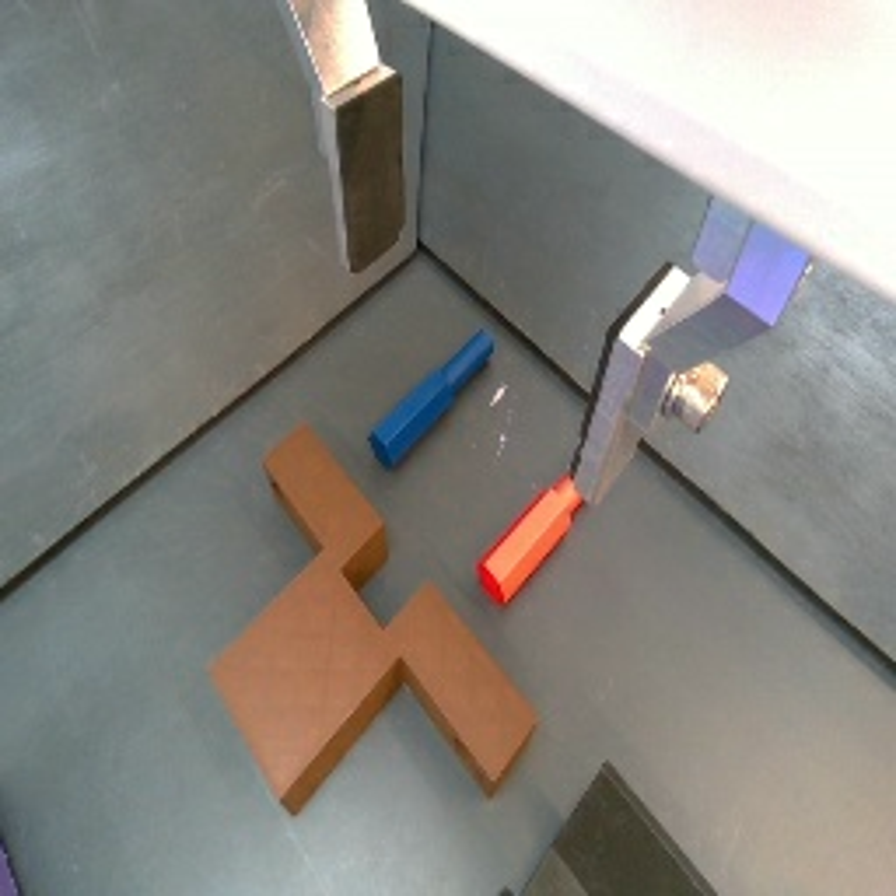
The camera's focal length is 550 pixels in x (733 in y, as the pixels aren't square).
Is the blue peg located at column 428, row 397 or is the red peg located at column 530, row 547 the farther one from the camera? The blue peg
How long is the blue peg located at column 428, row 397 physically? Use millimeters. 101 mm
